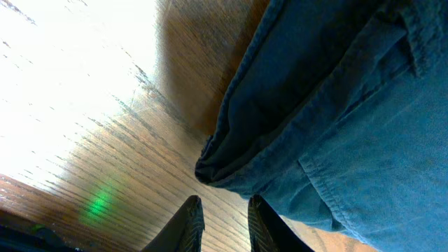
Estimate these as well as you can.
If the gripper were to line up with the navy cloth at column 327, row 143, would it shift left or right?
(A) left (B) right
(B)
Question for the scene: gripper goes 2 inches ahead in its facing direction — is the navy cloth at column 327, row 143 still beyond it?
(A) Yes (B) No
(B)
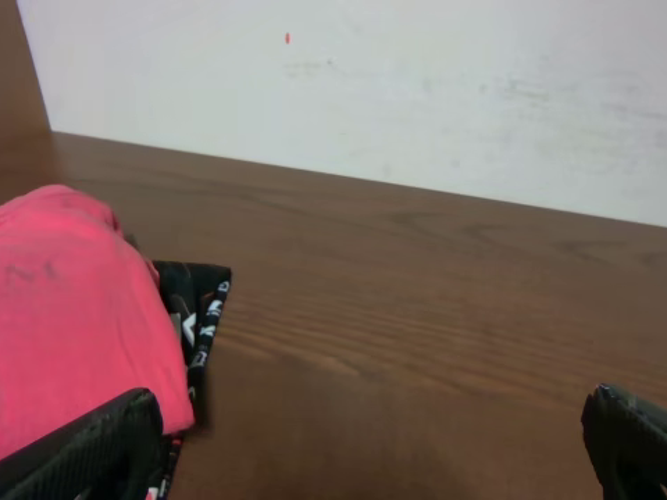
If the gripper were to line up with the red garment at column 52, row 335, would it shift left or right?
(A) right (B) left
(B)
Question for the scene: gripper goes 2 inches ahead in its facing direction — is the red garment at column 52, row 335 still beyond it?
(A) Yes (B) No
(A)
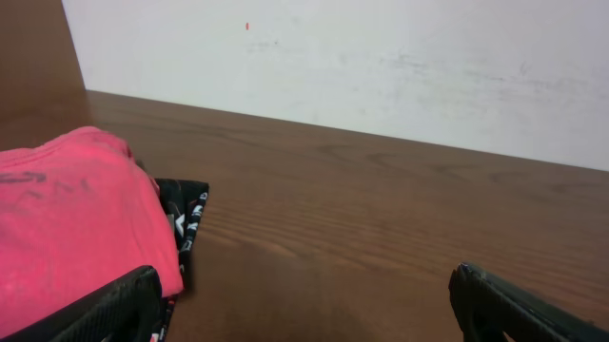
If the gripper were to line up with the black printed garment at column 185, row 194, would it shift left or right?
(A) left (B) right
(A)
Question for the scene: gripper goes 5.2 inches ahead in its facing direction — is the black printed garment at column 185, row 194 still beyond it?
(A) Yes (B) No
(A)
